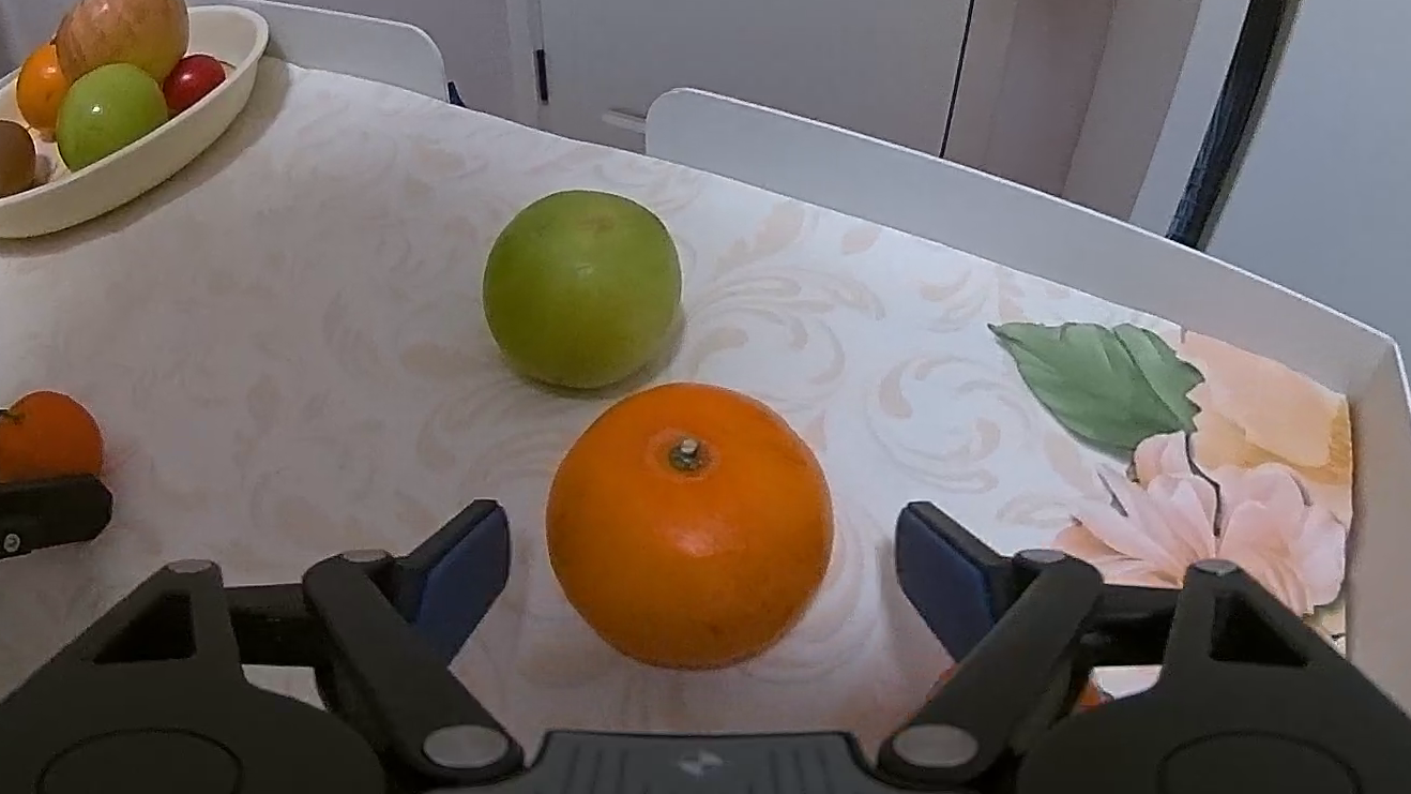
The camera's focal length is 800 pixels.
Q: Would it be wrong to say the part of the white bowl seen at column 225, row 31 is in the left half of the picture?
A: no
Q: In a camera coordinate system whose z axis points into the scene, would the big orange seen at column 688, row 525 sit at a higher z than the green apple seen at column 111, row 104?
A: no
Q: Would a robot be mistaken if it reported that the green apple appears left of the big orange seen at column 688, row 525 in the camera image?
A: no
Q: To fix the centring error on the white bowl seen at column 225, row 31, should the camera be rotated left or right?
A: left
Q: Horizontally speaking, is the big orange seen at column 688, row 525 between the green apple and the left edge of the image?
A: no
